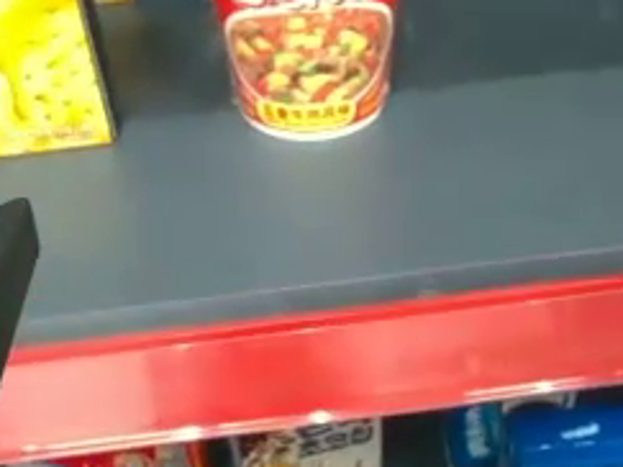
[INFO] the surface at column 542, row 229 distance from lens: 314 mm
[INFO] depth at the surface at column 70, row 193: 337 mm
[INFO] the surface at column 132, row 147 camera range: 361 mm
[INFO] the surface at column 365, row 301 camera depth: 296 mm
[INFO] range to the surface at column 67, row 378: 279 mm
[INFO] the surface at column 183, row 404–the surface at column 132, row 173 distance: 107 mm
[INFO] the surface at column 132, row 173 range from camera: 347 mm
